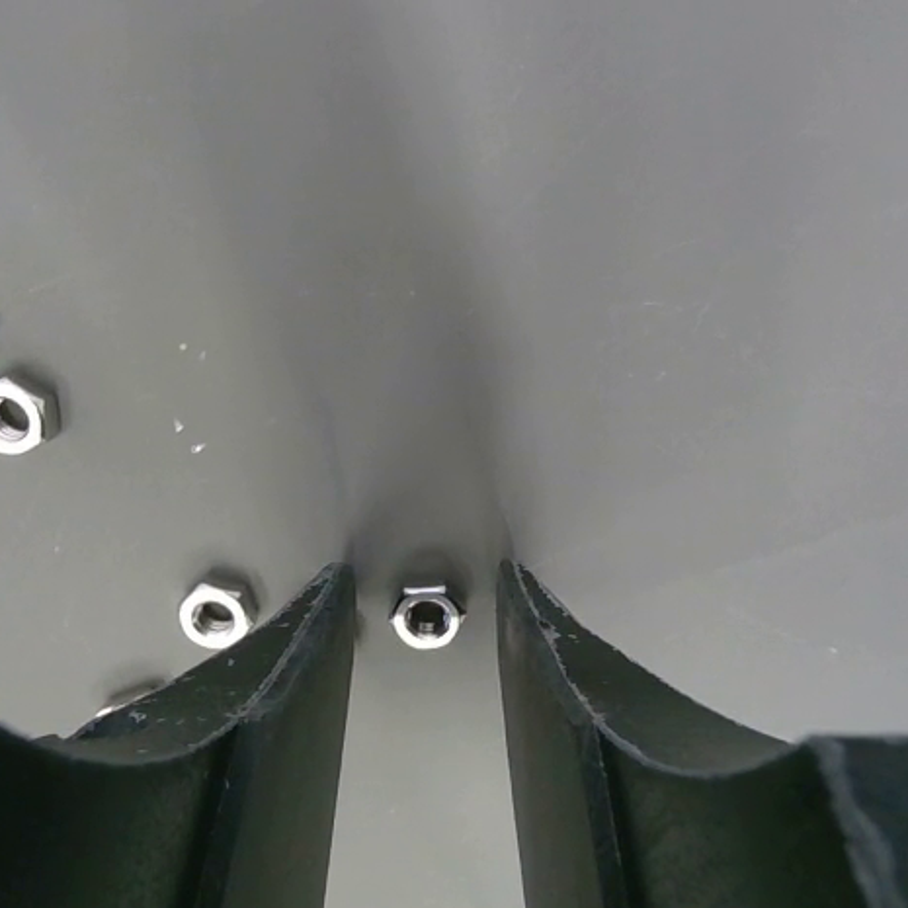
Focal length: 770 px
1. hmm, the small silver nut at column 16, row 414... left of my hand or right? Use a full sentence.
Relative to the gripper, the small silver nut at column 16, row 414 is on the left.
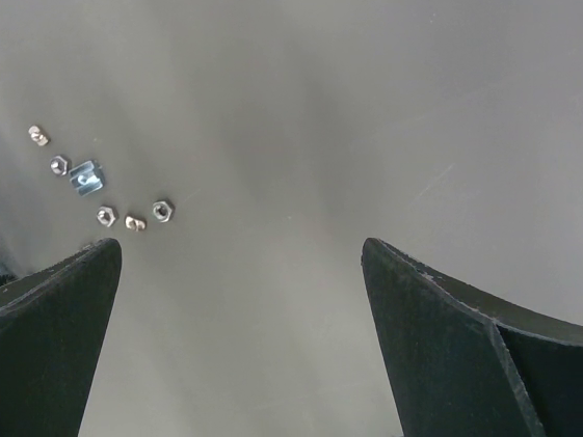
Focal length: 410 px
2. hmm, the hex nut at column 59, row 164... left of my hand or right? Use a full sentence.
Relative to the gripper, the hex nut at column 59, row 164 is on the left.
